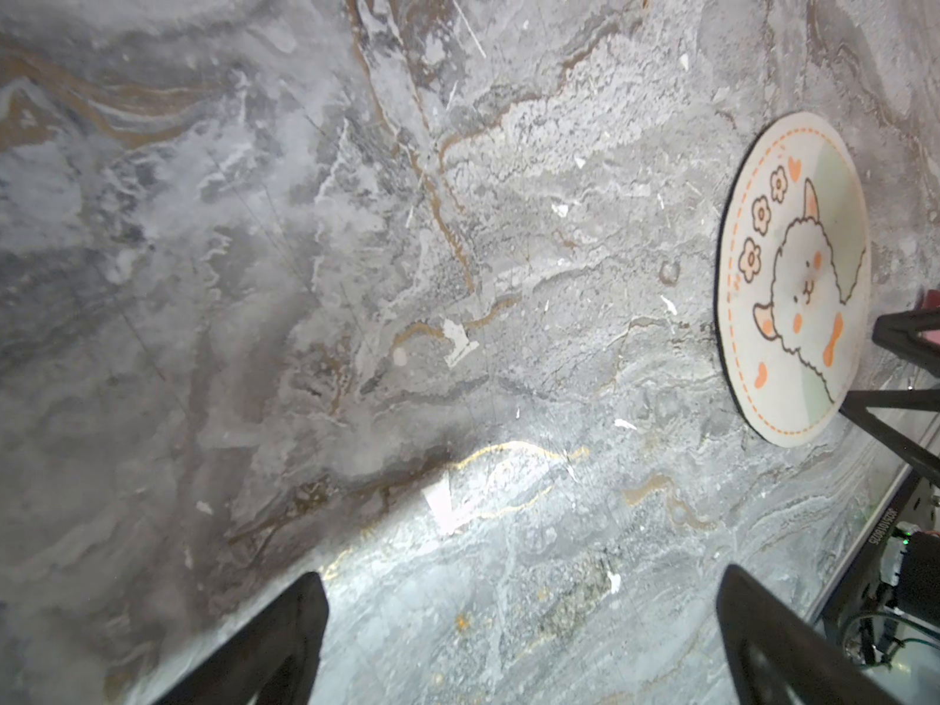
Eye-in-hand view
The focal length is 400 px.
[request] Find the left/right offset of the coaster at <796, 280> relative to the tips of the gripper. Use cm. Digits only. Use signs: + is right.
[reply] 16.1
[request] If the end effector travels 27 centimeters straight along where it's pointed, does it stop short of the coaster at <796, 280>? (Y/N)
[reply] N
[request] Measure how far the coaster at <796, 280> sits above or below the gripper's centerline in the wrist view. Use cm. Digits only. Positive means down.
[reply] -2.2
